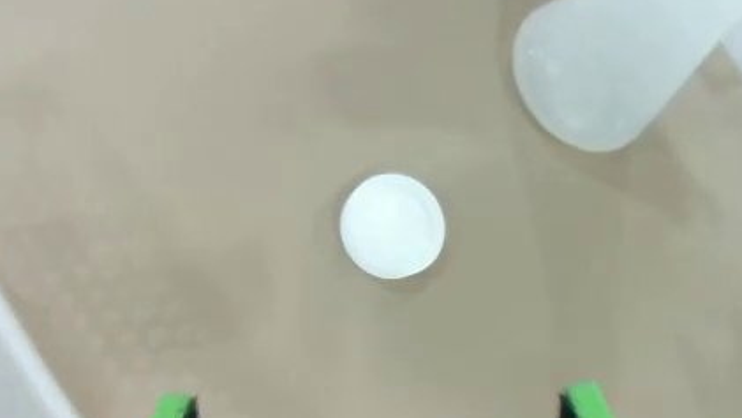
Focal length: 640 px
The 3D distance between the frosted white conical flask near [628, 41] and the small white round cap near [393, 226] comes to 6 inches.
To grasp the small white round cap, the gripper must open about 2 inches.
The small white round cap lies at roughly 13 inches from the camera.
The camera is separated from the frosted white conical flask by 13 inches.
